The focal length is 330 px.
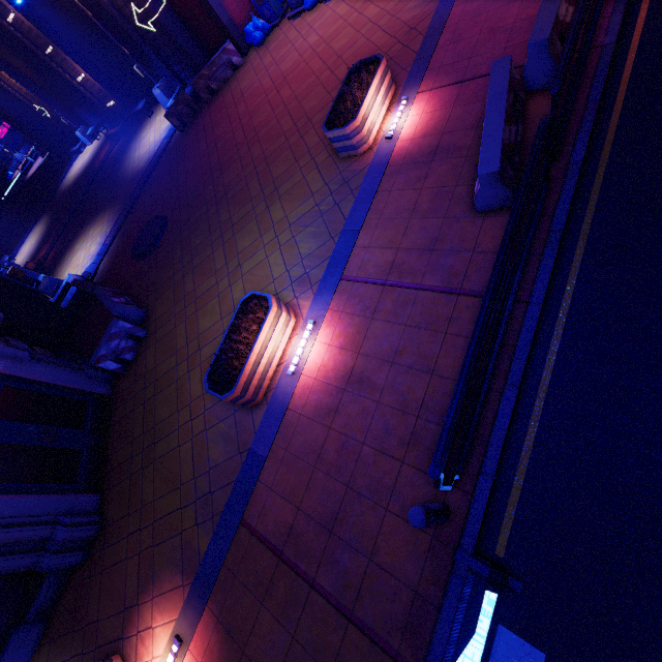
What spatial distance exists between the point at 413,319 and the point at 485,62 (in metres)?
6.00

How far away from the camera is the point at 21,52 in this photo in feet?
68.8

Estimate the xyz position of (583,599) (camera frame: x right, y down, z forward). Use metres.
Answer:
(2.75, 2.92, 3.60)

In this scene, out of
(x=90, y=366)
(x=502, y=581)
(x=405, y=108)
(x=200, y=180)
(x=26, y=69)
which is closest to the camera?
(x=502, y=581)

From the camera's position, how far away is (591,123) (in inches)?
211

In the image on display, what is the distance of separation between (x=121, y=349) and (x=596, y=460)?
11.3 meters

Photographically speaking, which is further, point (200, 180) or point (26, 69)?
point (26, 69)

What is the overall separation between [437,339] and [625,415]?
8.02 feet

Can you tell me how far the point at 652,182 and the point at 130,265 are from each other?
1493 cm

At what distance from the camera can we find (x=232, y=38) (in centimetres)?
1444

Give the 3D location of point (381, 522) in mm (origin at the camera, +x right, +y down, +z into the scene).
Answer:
(723, 2767, 4773)

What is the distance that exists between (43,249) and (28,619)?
70.2 ft

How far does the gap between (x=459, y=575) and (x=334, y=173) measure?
8.35 meters

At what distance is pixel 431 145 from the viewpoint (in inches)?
275

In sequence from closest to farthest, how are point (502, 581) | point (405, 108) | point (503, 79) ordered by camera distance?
1. point (502, 581)
2. point (503, 79)
3. point (405, 108)

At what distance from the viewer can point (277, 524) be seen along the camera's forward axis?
18.4 ft

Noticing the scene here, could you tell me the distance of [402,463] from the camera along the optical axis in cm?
492

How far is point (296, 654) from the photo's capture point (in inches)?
186

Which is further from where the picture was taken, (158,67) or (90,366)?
(158,67)

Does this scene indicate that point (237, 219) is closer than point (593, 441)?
No

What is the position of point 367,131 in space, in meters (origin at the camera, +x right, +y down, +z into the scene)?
(0.86, -4.66, 7.75)

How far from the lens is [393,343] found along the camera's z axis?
18.8 feet

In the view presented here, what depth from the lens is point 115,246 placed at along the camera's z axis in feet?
48.0
